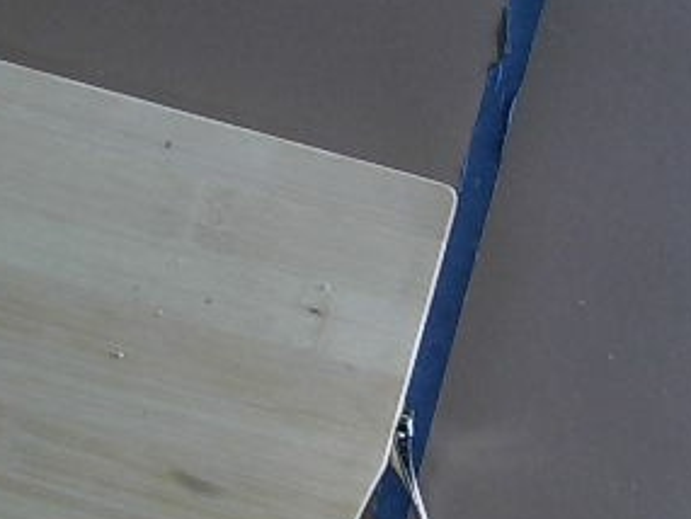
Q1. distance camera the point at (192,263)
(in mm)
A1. Looks like 318 mm.

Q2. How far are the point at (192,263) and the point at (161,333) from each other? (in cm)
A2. I get 2.2 cm.

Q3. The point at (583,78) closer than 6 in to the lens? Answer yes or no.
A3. No

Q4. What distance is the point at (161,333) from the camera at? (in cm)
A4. Estimated at 31.7 cm.

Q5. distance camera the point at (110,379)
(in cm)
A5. The camera is 31.6 cm from the point at (110,379).

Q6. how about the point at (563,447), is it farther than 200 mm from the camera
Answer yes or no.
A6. Yes

